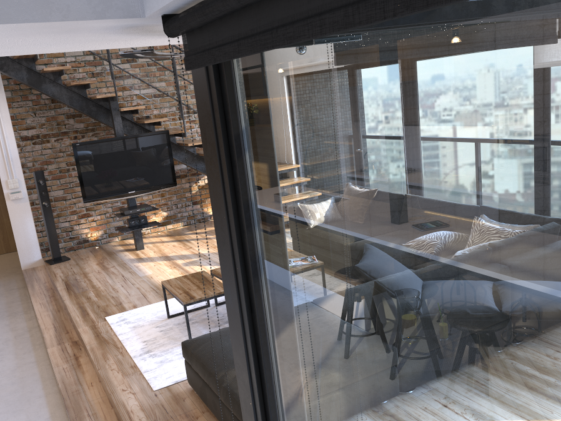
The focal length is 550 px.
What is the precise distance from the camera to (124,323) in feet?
16.2

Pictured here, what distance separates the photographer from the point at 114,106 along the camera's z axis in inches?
275

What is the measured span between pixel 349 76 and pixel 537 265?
16.5 inches

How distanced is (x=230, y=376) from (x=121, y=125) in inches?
189

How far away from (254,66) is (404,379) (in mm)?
693

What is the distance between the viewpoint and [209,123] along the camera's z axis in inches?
53.7

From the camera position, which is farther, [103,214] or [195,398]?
[103,214]

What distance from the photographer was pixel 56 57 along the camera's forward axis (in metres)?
7.33

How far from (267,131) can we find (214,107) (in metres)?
0.20

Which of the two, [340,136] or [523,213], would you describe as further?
[340,136]

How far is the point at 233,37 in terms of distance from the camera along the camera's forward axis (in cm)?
101

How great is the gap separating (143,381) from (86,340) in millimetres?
1063

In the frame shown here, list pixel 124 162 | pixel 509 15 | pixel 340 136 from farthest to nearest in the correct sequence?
pixel 124 162, pixel 340 136, pixel 509 15

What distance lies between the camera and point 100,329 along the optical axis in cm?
485

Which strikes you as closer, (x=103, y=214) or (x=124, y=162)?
(x=124, y=162)

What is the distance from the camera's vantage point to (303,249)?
3.77 ft

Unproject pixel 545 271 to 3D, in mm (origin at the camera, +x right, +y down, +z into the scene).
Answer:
(307, 71, 640)

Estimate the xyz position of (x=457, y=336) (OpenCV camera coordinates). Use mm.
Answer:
(255, 181, 792)

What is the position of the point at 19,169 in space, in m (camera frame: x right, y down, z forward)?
(-3.43, -0.54, 7.30)

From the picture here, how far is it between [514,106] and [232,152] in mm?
798

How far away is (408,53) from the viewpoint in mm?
766

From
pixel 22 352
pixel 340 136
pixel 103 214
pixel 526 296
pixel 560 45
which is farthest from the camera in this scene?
pixel 103 214

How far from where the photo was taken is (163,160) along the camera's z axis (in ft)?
23.7
